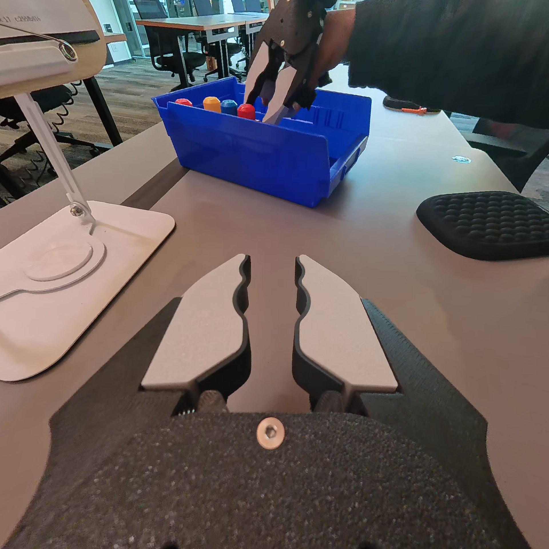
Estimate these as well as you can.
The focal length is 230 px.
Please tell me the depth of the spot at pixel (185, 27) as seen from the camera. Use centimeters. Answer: 223.9 cm or so.
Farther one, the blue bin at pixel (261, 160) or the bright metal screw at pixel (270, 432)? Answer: The blue bin, I'd say.
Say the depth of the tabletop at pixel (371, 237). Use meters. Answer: I'd estimate 0.308 m.
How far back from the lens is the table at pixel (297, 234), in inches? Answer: Close to 12.1 in.
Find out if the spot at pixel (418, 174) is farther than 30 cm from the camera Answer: yes
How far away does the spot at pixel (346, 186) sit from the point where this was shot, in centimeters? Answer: Roughly 39.4 cm.
